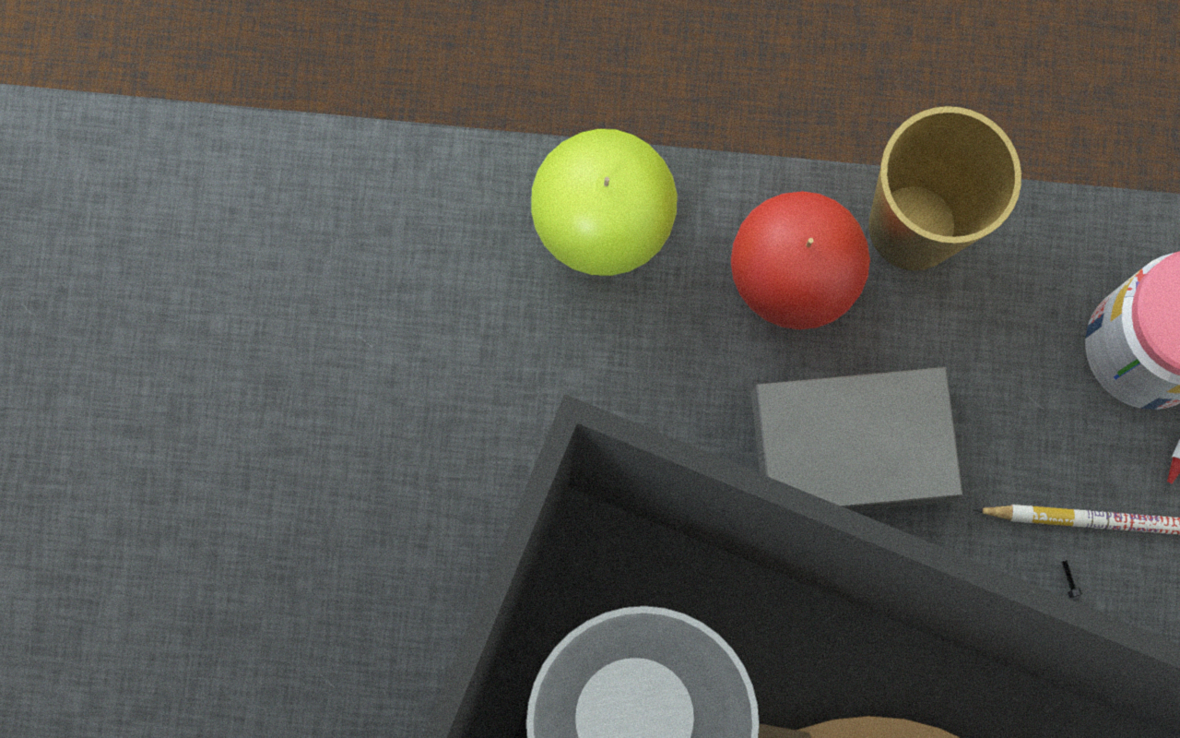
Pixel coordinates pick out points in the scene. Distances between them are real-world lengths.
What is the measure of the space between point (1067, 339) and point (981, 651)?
0.178 metres

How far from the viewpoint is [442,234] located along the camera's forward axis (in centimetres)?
112.5

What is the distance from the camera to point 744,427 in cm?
111.0

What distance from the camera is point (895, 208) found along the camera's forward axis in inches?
40.40

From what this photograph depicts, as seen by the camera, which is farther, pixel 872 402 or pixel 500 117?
pixel 500 117

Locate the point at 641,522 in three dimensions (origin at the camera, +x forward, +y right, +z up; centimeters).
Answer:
(109.6, 2.7, -8.1)

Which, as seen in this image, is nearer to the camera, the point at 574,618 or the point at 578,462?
the point at 578,462

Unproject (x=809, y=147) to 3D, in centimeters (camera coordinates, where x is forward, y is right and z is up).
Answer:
(209.8, 22.1, 22.3)

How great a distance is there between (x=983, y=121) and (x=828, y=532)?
0.833 ft

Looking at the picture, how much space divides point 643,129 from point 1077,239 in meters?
1.001

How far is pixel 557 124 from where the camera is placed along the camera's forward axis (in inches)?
82.51

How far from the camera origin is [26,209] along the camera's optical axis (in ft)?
3.678

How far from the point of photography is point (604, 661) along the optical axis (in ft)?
3.286

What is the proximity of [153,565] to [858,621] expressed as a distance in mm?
369

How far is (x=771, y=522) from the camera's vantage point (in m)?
0.936

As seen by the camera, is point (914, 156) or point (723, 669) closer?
point (723, 669)

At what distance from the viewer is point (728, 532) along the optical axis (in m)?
1.022
